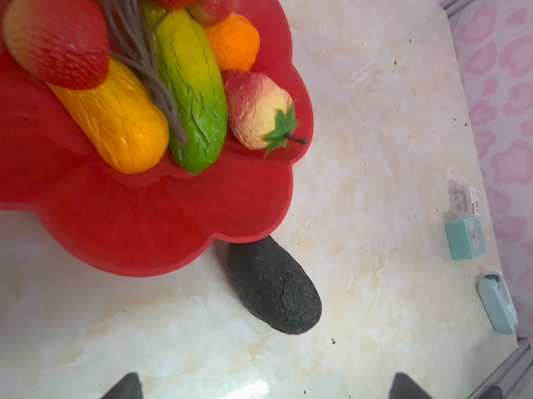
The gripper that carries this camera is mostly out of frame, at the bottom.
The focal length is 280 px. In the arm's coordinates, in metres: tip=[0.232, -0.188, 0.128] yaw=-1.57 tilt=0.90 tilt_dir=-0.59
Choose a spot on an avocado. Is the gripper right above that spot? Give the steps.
Avocado: pixel (274, 290)
Going straight down, the gripper lands at: (157, 347)
Gap right in the picture ≈ 0.064 m
Gap up in the picture ≈ 0.034 m
Picture right, in the arm's axes = (cos(yaw), sin(yaw)) = (cos(-1.57), sin(-1.57)) = (0.001, -1.000)
Picture up, in the arm's axes = (-sin(yaw), cos(yaw)) = (1.000, 0.001)
Move = gap right × picture right + gap up × picture up = 0.064 × (0.001, -1.000) + 0.034 × (1.000, 0.001) = (0.034, -0.064) m
New position = tip + move = (0.232, -0.188) + (0.034, -0.064) = (0.266, -0.252) m
Length of the move = √(0.034² + (-0.064)²) = 0.072 m
Lined up (within 0.02 m)? 0.072 ≥ 0.02, so no
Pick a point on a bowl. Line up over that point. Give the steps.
Bowl: pixel (132, 220)
Going straight down, the gripper lands at: (157, 347)
Gap right in the picture ≈ -0.029 m
Gap up in the picture ≈ 0.071 m
Picture right, in the arm's axes = (cos(yaw), sin(yaw)) = (cos(-1.57), sin(-1.57)) = (0.001, -1.000)
Picture up, in the arm's axes = (-sin(yaw), cos(yaw)) = (1.000, 0.001)
Move = gap right × picture right + gap up × picture up = -0.029 × (0.001, -1.000) + 0.071 × (1.000, 0.001) = (0.071, 0.029) m
New position = tip + move = (0.232, -0.188) + (0.071, 0.029) = (0.303, -0.159) m
Length of the move = √(0.071² + 0.029²) = 0.077 m
Lined up already (within 0.02 m)? 0.077 ≥ 0.02, so no
